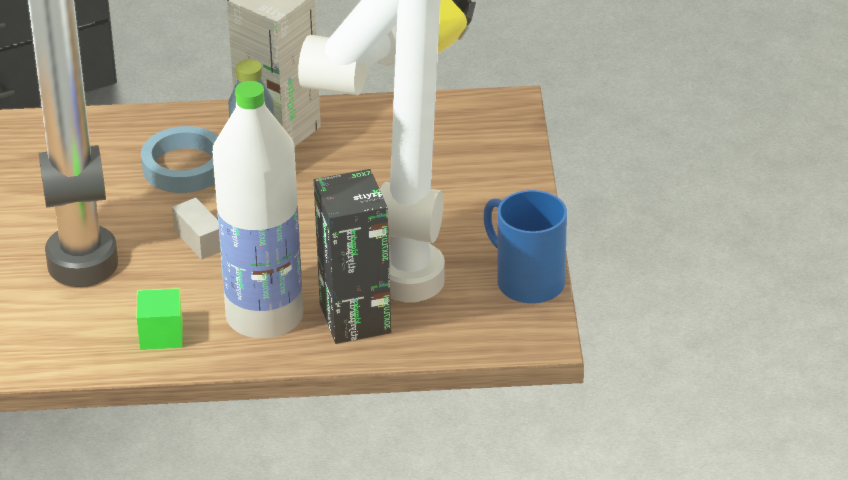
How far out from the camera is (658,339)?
431.4 cm

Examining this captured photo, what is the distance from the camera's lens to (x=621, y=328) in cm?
433.7

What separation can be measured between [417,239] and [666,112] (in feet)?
6.033

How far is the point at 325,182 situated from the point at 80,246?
0.319m

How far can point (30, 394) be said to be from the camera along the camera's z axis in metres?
2.959

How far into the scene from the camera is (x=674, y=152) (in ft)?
15.412

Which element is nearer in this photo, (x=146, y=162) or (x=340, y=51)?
(x=340, y=51)

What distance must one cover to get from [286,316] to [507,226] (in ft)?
0.873

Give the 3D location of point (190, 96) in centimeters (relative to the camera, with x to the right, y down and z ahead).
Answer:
(-41.9, -25.7, 484.7)

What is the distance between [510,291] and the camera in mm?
3060

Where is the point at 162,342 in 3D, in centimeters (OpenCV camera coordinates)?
(-29.1, 11.4, 300.2)

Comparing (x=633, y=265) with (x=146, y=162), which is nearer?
(x=146, y=162)

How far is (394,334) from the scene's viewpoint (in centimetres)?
302.1

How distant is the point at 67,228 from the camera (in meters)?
3.059

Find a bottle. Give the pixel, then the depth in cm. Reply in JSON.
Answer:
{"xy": [258, 219], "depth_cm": 291.3}

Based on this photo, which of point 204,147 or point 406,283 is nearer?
point 406,283

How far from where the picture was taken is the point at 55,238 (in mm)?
3107

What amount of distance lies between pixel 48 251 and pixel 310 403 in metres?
1.171

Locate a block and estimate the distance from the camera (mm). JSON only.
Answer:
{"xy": [159, 319], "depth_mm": 2981}
